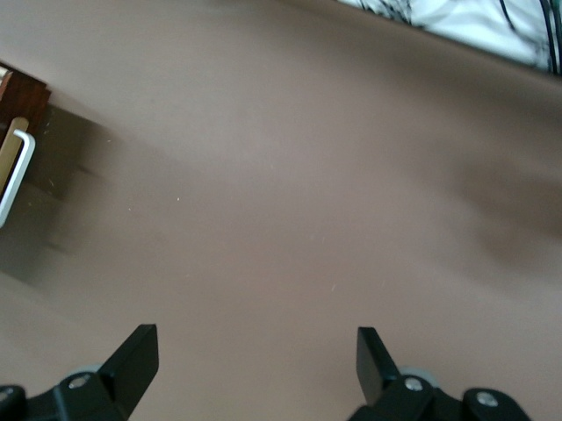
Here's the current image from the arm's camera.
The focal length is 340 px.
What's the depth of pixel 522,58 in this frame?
57.0 cm
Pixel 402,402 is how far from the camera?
9.7 cm
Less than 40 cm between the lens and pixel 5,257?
No
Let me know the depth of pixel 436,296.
59.2 cm
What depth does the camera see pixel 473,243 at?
58.5 cm
